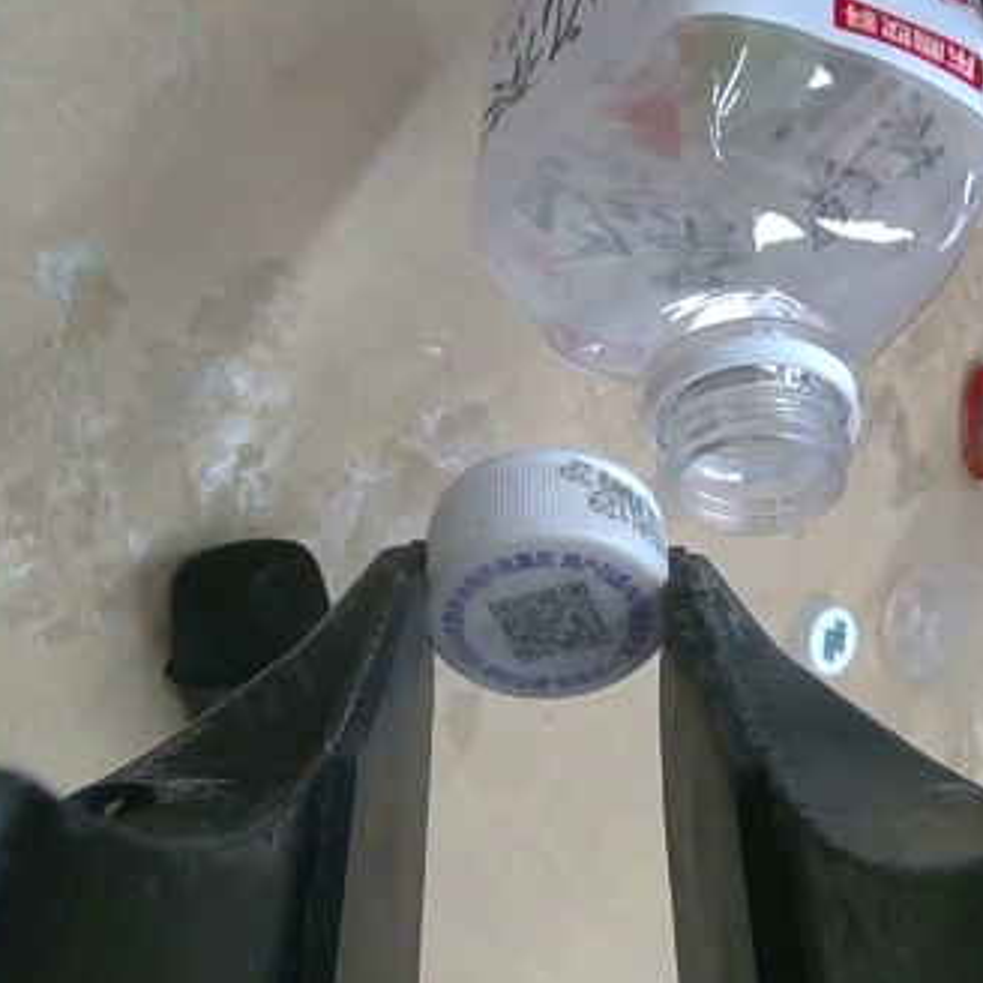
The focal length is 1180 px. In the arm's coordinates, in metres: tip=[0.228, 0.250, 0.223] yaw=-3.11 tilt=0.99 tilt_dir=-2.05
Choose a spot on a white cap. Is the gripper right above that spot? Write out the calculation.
White cap: at (543, 570)
Spot straight below the gripper: (549, 579)
Offset right in the image ≈ -0.011 m
Offset up in the image ≈ 0.004 m
Image right, in the arm's axes = (cos(yaw), sin(yaw)) = (cos(-3.11), sin(-3.11)) = (-1.000, -0.032)
Image up, in the arm's axes = (-sin(yaw), cos(yaw)) = (0.032, -1.000)
Move = offset right × image right + offset up × image up = -0.011 × (-1.000, -0.032) + 0.004 × (0.032, -1.000) = (0.011, -0.004) m
Goal = tip + move = (0.228, 0.250) + (0.011, -0.004) = (0.239, 0.246) m
Distance to move = √(0.011² + (-0.004)²) = 0.012 m
Lined up (within 0.02 m)? 0.012 < 0.02, so yes
